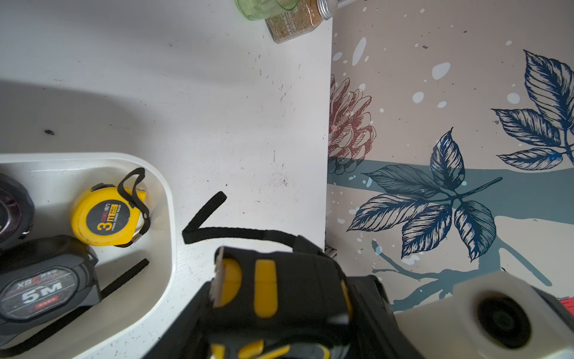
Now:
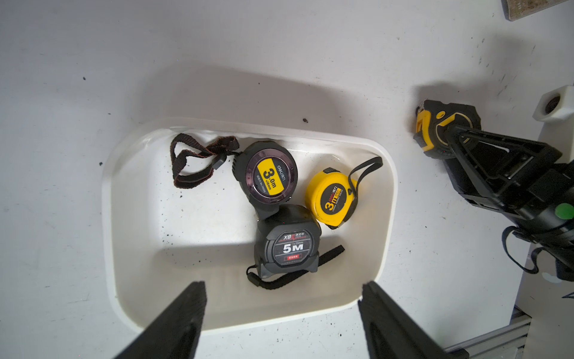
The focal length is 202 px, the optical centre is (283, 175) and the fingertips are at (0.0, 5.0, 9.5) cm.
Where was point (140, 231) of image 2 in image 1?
out of view
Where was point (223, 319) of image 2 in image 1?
out of view
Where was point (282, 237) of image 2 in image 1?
[11, 287]
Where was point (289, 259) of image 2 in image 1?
[40, 307]
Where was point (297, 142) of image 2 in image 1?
[38, 162]
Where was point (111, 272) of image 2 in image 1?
out of view
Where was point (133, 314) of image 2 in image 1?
out of view
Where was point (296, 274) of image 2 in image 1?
[72, 315]
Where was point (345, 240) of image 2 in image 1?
[148, 252]
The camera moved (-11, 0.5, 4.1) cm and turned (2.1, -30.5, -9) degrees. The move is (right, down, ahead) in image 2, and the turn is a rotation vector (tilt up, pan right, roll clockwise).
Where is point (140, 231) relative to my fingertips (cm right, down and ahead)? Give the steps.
Same point in image 1: out of view, so can't triangulate
Estimated depth ≈ 18.2 cm
Right of the camera ≈ -12.9 cm
Down from the camera ≈ 4.7 cm
From the fingertips = (right, down, depth) - fingertips = (-12.9, 4.7, 18.2) - (0.0, 5.0, 9.5) = (-12.9, -0.3, 8.7) cm
Would closing now pinch that exact spot? no
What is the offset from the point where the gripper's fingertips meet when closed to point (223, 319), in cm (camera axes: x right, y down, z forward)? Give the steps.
Same point in image 1: out of view, so can't triangulate
Estimated depth ≈ 17.3 cm
Right of the camera ≈ -5.2 cm
Down from the camera ≈ 11.6 cm
From the fingertips = (right, down, depth) - fingertips = (-5.2, 11.6, 17.3) - (0.0, 5.0, 9.5) = (-5.2, 6.6, 7.8) cm
Would closing now pinch that exact spot? no
